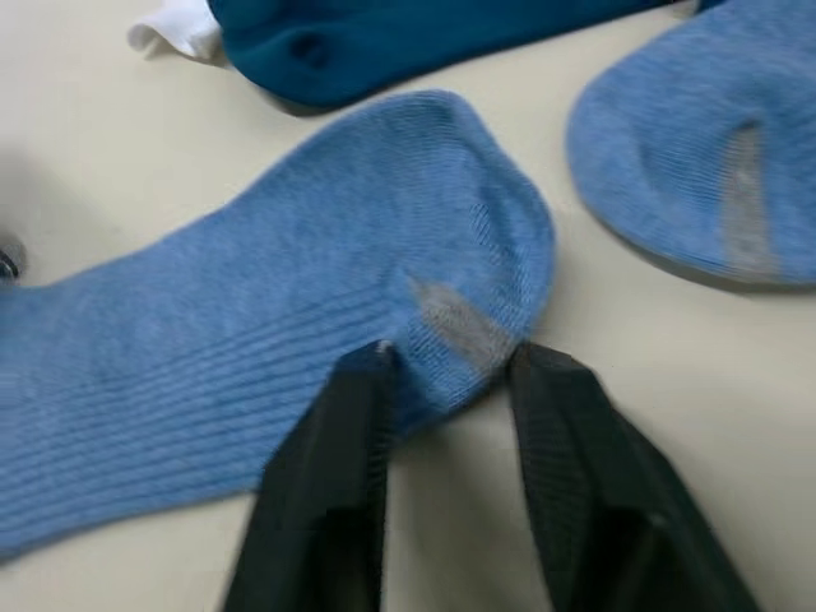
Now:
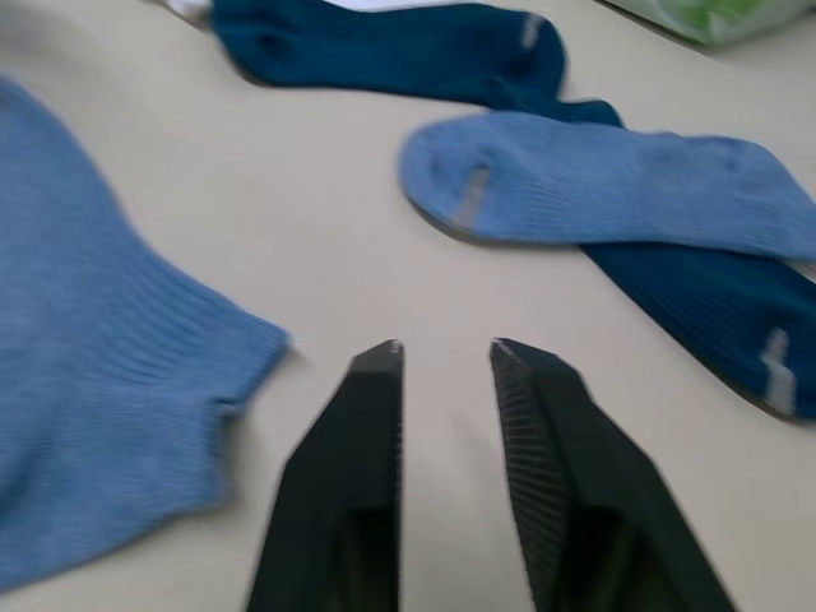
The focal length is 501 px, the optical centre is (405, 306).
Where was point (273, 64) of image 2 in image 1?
[321, 76]
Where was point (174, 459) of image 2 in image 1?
out of view
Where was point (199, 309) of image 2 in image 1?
out of view
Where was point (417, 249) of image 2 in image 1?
[673, 341]
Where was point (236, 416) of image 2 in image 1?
out of view
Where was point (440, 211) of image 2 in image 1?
[692, 246]
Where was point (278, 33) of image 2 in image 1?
[315, 27]
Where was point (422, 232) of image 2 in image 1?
[668, 299]
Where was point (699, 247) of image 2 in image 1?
out of view
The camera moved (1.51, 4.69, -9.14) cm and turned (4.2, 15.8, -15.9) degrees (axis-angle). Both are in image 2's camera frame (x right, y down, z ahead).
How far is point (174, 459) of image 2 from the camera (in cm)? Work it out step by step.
In image 1: out of view, so can't triangulate
Depth ≈ 12.6 cm
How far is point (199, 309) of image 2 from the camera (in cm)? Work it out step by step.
In image 1: out of view, so can't triangulate
Depth ≈ 15.4 cm
